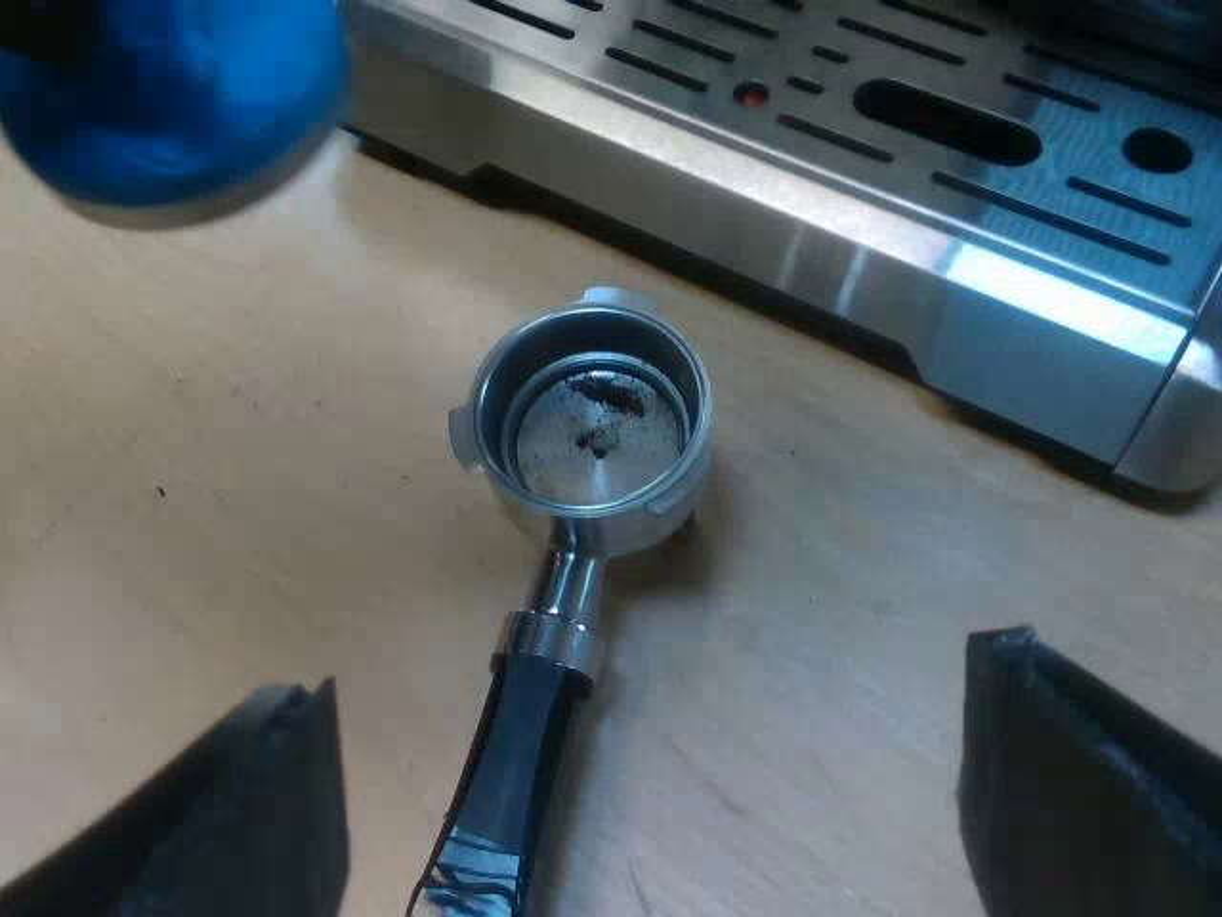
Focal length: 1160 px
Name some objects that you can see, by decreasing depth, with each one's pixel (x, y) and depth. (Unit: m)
silver espresso machine: [1020, 199]; 0.321 m
metal portafilter: [590, 421]; 0.302 m
blue round object: [176, 102]; 0.151 m

